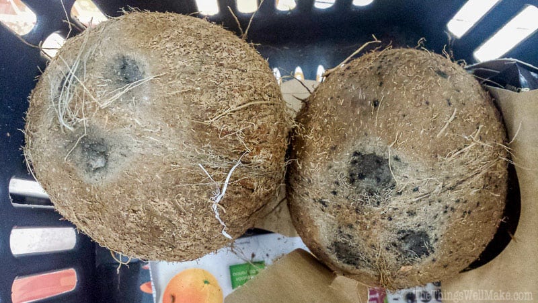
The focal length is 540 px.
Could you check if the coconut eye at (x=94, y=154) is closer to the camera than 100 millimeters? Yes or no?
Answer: No.
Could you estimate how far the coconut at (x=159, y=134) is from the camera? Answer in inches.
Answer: About 9.5 inches.
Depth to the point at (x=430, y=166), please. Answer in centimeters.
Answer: About 26.3 centimeters.
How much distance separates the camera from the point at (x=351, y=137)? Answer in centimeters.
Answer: About 27.4 centimeters.
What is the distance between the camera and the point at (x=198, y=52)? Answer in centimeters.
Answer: About 25.7 centimeters.
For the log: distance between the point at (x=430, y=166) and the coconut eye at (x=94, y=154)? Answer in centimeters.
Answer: About 15.9 centimeters.
